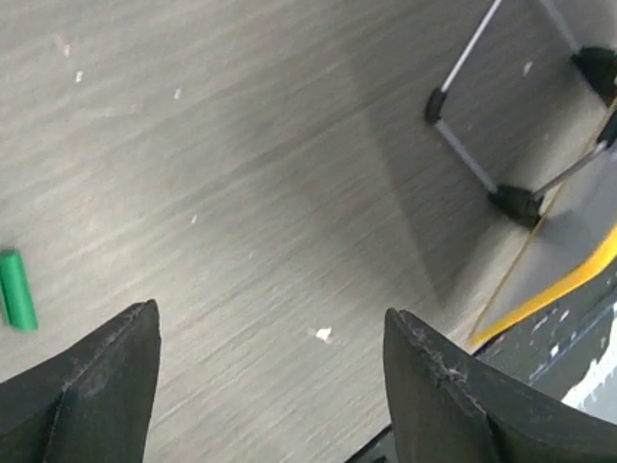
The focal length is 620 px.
Measured in 3D, the distance from the small green cap at (12, 289) to the surface at (319, 31) is 24.2 centimeters.
The surface at (54, 292) has a depth from the camera of 32.8 centimeters.
The camera's distance to the surface at (3, 453) comes out to 6.3 centimeters.
